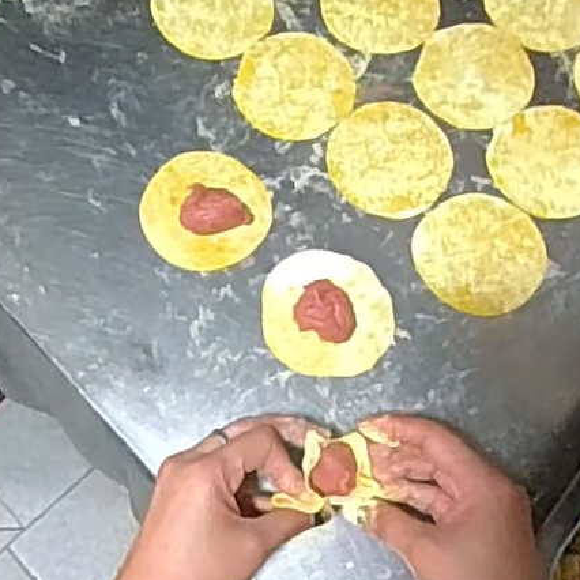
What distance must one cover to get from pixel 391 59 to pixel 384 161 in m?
0.082

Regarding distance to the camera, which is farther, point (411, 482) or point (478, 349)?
point (478, 349)

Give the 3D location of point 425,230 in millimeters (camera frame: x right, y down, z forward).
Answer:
(87, -38, 564)

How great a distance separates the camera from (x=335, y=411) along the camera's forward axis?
0.519 meters

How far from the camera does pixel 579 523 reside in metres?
0.473

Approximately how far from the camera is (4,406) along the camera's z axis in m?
1.272

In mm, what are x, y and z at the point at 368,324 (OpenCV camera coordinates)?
(48, 22, 536)

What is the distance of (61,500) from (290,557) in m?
0.867

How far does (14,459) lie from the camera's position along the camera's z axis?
4.132ft

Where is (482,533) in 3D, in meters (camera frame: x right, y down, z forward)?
(0.090, 0.115, 0.403)

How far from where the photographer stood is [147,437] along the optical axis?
0.495 meters

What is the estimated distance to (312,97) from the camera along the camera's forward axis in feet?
1.935

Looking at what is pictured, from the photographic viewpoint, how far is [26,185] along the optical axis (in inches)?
21.31

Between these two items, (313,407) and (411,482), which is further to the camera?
(313,407)

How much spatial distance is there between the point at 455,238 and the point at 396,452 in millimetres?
166

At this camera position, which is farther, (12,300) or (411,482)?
(12,300)

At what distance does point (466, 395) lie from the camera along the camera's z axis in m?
0.530

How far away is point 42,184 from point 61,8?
0.136 metres

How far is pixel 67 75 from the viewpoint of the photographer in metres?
0.569

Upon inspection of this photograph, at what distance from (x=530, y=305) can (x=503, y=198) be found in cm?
7.5

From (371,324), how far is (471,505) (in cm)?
15.5
